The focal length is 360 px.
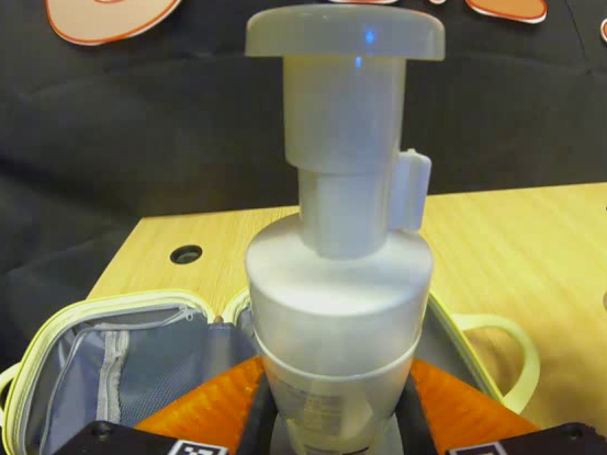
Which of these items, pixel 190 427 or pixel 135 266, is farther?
pixel 135 266

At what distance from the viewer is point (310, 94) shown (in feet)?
0.211

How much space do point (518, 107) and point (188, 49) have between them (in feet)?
1.841

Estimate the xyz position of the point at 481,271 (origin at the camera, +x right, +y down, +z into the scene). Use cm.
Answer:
(26.0, 7.6, 46.6)

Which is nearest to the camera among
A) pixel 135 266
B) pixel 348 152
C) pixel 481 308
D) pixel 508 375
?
pixel 348 152

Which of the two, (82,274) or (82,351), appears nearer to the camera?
(82,351)

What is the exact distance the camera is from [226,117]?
1.669 ft

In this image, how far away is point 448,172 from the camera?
61.0 cm

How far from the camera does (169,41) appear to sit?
41.1 cm

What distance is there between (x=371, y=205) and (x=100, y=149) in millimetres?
610

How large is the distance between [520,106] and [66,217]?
926 millimetres

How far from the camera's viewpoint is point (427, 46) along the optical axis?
5.8 centimetres

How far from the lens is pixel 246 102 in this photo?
0.491 metres

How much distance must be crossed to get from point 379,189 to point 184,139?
528 millimetres

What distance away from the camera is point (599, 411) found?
219mm

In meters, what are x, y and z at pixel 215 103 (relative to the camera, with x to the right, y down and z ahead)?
(-0.137, -0.210, 0.490)

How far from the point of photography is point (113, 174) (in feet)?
1.888

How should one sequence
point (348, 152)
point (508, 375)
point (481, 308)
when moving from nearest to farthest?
point (348, 152)
point (508, 375)
point (481, 308)

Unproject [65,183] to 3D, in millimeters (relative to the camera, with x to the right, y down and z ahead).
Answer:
(-475, -90, 575)

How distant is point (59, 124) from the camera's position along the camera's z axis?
0.486 m

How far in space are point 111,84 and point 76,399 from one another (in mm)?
493

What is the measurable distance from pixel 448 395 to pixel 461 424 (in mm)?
20

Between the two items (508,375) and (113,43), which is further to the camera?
(113,43)
